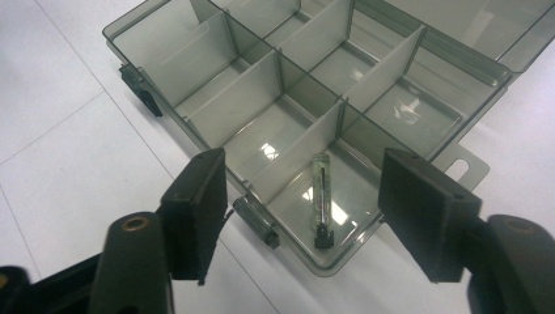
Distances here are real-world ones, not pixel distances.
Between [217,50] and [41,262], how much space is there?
0.168 metres

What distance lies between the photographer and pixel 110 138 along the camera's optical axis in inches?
7.71

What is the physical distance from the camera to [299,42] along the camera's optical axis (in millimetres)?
166

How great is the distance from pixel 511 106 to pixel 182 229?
19.9cm

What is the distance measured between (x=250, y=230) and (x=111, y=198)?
0.303ft

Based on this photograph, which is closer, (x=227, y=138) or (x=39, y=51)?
(x=227, y=138)

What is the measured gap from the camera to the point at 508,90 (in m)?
0.175

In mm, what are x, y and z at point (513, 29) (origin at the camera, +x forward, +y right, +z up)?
(192, 161, 86)

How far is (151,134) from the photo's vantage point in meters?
0.193

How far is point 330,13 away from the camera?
0.169 metres

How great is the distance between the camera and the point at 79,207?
17.8 centimetres

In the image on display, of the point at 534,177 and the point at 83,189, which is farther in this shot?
the point at 83,189

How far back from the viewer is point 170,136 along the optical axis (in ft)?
0.626

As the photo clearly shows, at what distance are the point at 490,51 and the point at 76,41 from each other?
1.038ft

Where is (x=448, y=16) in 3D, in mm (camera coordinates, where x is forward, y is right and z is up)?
(203, 123, 101)

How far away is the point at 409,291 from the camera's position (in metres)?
0.139

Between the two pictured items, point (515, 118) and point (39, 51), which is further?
point (39, 51)

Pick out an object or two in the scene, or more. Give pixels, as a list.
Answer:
- slim clear tube (320, 196)
